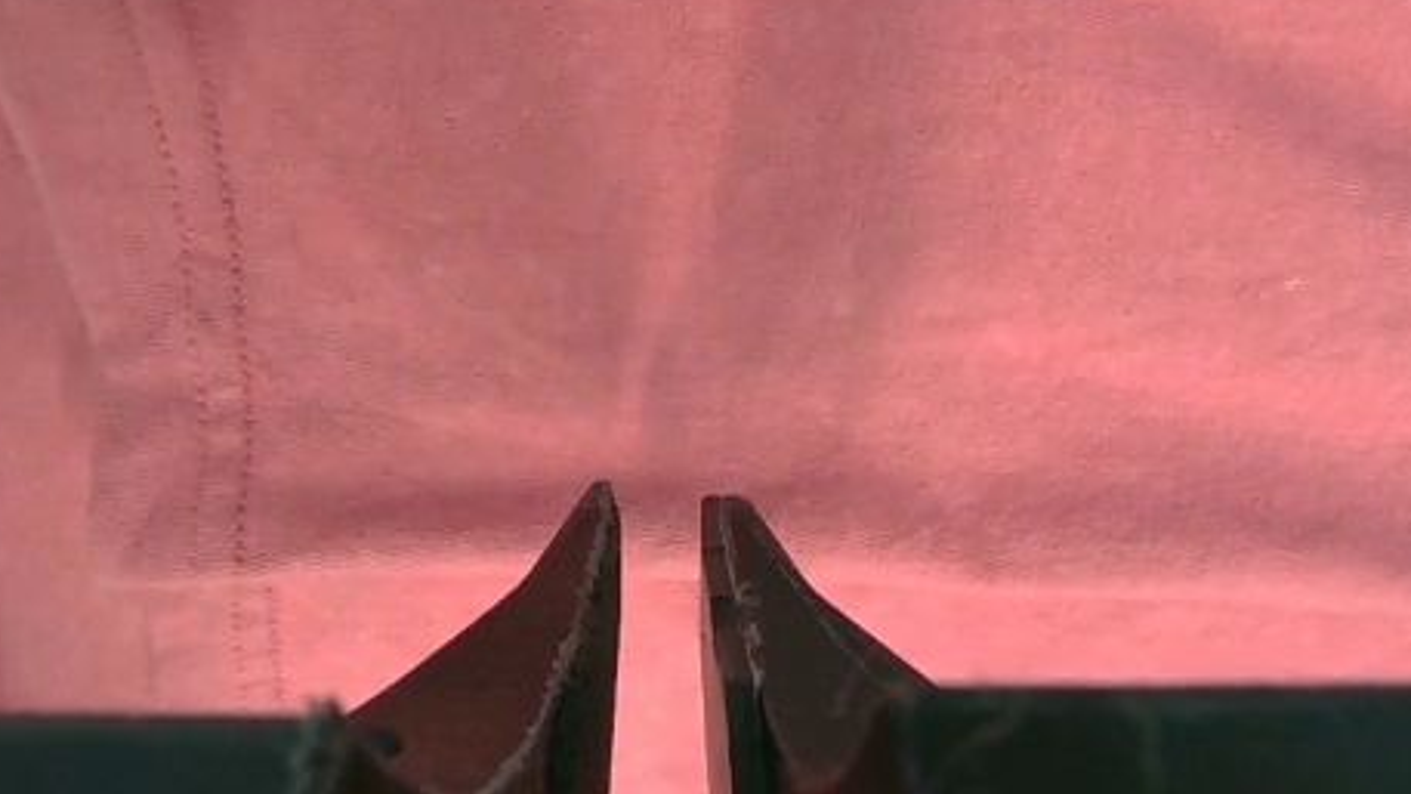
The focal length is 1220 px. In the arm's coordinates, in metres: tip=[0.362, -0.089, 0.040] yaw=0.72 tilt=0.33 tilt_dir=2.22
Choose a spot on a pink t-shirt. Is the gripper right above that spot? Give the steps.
Pink t-shirt: at (1023, 97)
Spot straight below the gripper: (664, 406)
Offset right in the image: about 0.043 m
Offset up in the image: about 0.045 m
Image right, in the arm's axes = (cos(yaw), sin(yaw)) = (cos(0.72), sin(0.72)) = (0.752, 0.659)
Image up, in the arm's axes = (-sin(yaw), cos(yaw)) = (-0.659, 0.752)
Move = offset right * image right + offset up * image up = 0.043 * (0.752, 0.659) + 0.045 * (-0.659, 0.752) = (0.003, 0.062) m
Target = tip + move = (0.362, -0.089) + (0.003, 0.062) = (0.365, -0.027) m
Length of the move = sqrt(0.003^2 + 0.062^2) = 0.062 m
Lined up (within 0.02 m)? 0.062 >= 0.02, so no
